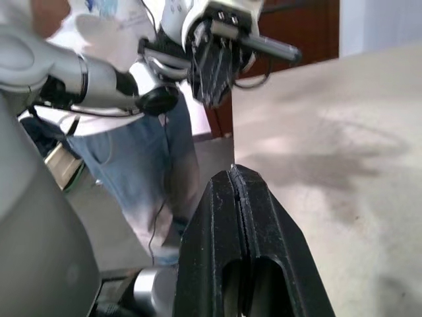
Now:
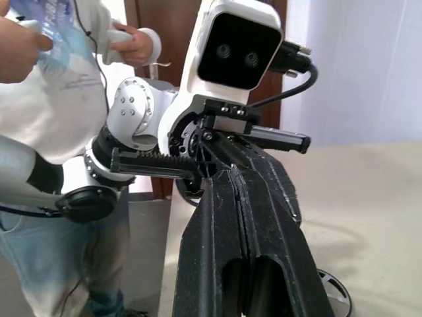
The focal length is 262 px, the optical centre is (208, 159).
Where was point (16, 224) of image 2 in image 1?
[108, 157]
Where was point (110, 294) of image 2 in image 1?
[188, 218]
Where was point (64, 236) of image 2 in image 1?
[146, 165]
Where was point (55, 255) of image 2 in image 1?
[141, 182]
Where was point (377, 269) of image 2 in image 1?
out of view
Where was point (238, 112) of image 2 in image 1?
moved
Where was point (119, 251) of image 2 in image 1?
[191, 179]
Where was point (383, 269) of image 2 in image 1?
out of view
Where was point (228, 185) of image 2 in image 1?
on the gripper
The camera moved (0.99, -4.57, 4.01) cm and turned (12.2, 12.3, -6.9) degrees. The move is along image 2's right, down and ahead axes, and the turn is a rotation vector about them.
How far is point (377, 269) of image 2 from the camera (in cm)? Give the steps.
Same point in image 1: out of view, so can't triangulate
Depth by eye: about 33.8 cm
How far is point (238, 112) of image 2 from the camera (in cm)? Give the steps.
Same point in image 1: it moved, so can't triangulate
Depth by eye: about 14.6 cm
